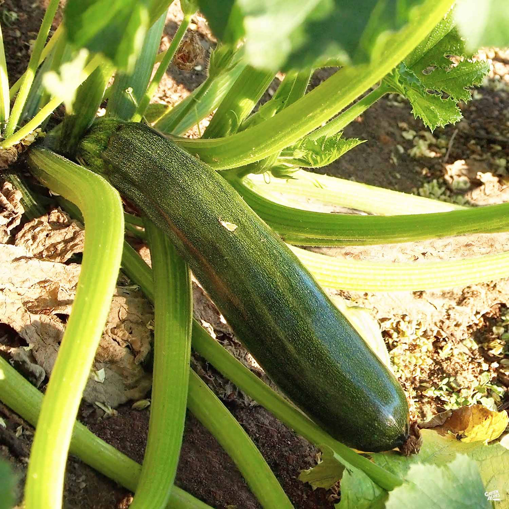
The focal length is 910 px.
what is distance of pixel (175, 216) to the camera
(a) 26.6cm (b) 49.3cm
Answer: (b) 49.3cm
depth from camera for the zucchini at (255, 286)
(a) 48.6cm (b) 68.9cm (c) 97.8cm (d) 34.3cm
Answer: (a) 48.6cm
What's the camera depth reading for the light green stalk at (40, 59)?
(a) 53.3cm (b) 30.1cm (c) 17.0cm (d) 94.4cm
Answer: (a) 53.3cm
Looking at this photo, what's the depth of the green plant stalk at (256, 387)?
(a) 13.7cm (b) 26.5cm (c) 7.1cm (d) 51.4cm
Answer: (d) 51.4cm
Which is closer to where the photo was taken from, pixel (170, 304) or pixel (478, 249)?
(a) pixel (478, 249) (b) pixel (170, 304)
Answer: (b) pixel (170, 304)
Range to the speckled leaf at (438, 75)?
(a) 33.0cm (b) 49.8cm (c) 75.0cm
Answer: (b) 49.8cm
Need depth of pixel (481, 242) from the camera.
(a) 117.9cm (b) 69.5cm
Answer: (b) 69.5cm
